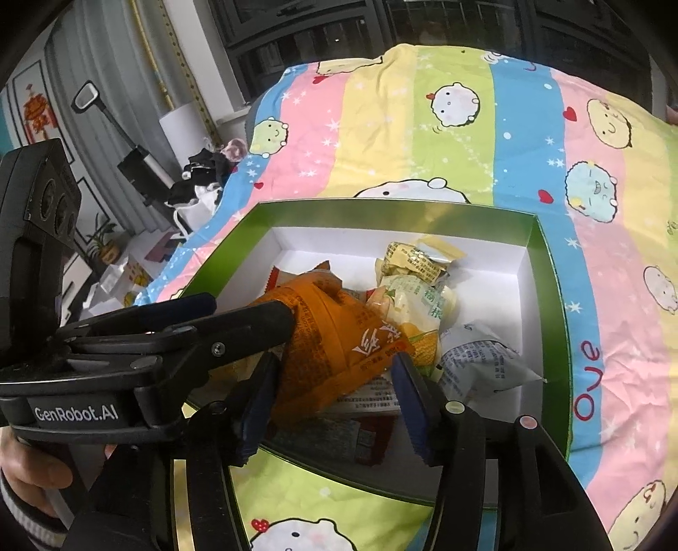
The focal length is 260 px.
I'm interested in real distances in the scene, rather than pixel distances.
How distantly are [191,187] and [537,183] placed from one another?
652 mm

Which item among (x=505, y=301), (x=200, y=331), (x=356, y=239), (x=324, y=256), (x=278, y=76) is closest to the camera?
(x=200, y=331)

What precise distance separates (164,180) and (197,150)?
313 mm

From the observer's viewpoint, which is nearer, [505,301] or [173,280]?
[505,301]

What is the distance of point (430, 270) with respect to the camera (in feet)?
0.579

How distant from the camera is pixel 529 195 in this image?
27.6cm

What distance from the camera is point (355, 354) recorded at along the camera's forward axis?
0.121 m

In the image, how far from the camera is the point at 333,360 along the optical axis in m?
0.117

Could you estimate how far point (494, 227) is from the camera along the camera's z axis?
0.184 m

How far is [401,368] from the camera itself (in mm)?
104

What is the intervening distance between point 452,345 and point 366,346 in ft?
0.172

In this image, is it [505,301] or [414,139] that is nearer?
[505,301]

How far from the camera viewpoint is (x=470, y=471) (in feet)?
0.156

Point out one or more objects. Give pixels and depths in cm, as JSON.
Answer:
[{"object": "corn packet", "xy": [419, 313], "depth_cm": 15.1}, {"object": "orange bag", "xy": [335, 338], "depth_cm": 11.8}, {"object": "silvery packet", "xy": [483, 363], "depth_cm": 12.3}]

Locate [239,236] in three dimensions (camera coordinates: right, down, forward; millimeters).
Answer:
(-96, -53, 244)

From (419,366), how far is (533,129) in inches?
14.92

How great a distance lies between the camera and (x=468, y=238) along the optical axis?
201 millimetres

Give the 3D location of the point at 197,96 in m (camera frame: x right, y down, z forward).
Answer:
(-0.636, -0.884, 0.824)
